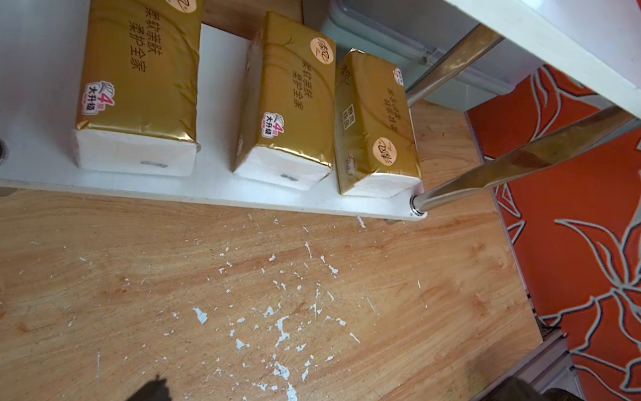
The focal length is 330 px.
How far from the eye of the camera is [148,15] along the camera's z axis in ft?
0.896

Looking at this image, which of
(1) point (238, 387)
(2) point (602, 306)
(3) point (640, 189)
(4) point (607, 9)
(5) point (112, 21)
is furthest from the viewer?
(2) point (602, 306)

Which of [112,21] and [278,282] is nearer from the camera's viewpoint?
[112,21]

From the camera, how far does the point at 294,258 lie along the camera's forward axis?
437 millimetres

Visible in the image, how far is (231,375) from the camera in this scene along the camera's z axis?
0.358 m

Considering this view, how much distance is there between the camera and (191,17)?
299 millimetres

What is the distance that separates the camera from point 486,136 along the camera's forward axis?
803 mm

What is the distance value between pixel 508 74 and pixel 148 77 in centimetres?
62.2

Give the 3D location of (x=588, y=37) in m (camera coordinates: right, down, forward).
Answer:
(0.148, -0.085, 0.181)

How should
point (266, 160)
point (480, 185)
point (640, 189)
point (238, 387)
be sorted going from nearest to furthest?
1. point (266, 160)
2. point (238, 387)
3. point (480, 185)
4. point (640, 189)

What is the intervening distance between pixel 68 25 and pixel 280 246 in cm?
29.6

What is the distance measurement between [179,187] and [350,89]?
8.62 inches

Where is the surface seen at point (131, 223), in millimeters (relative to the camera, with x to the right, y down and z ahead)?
(-196, 22, 353)

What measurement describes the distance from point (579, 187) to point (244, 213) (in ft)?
2.171

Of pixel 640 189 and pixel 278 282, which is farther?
pixel 640 189

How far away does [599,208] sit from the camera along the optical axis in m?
0.634

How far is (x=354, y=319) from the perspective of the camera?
17.93 inches

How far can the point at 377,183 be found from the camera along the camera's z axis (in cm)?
39.2

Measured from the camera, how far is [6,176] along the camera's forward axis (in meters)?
0.262

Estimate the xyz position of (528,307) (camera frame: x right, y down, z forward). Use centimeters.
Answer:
(43.2, 20.8, 67.8)

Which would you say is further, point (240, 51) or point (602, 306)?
point (602, 306)

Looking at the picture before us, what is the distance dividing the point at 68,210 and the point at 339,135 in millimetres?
293

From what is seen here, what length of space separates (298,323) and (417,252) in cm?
24.5
